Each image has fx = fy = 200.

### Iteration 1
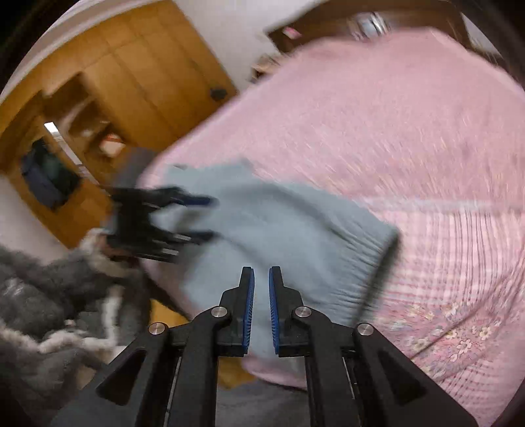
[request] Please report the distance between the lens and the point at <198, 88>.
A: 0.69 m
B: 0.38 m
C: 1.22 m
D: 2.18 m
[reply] D
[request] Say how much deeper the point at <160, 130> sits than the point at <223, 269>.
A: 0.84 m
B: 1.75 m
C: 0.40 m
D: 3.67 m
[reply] B
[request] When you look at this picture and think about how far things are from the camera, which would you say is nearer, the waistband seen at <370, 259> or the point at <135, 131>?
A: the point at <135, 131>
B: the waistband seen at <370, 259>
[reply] B

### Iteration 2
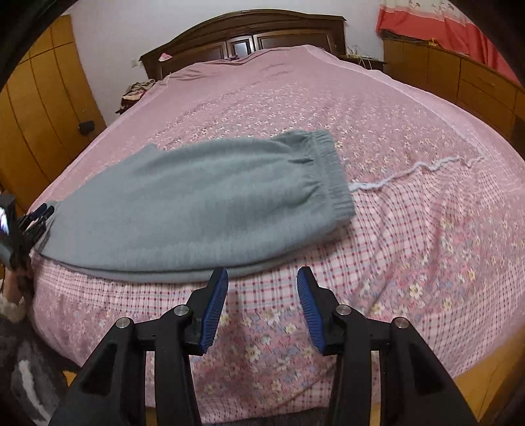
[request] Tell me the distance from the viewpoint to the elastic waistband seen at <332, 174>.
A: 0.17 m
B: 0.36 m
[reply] A
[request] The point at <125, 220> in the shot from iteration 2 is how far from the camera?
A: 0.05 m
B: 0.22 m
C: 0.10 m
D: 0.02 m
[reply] B
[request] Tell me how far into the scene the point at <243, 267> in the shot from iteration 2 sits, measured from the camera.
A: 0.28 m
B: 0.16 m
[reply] B
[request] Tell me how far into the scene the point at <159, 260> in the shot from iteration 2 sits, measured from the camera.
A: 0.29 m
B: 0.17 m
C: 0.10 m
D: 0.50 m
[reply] B
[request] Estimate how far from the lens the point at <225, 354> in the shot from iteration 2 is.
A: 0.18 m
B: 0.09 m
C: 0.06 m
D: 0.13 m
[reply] D
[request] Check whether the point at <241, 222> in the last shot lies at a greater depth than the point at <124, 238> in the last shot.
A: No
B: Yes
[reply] A
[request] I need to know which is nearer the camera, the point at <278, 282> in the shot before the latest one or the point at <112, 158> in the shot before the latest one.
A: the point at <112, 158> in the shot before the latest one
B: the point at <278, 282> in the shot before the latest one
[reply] B
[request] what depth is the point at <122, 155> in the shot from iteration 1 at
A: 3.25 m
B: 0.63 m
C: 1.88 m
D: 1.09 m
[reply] C
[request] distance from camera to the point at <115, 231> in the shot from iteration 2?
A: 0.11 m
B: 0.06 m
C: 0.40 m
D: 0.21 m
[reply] D
